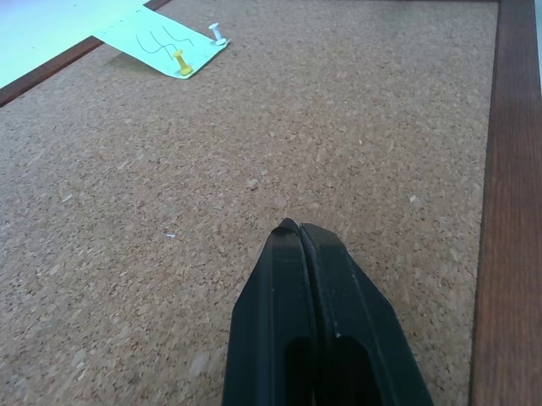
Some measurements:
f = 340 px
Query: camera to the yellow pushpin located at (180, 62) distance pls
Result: It's about 19.0 centimeters away.
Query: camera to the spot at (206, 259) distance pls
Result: It's about 10.8 centimeters away.
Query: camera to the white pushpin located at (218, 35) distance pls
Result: It's about 21.6 centimeters away.
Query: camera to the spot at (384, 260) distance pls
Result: It's about 10.0 centimeters away.
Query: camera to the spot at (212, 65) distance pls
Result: It's about 19.9 centimeters away.
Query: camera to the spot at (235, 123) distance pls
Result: It's about 15.6 centimeters away.
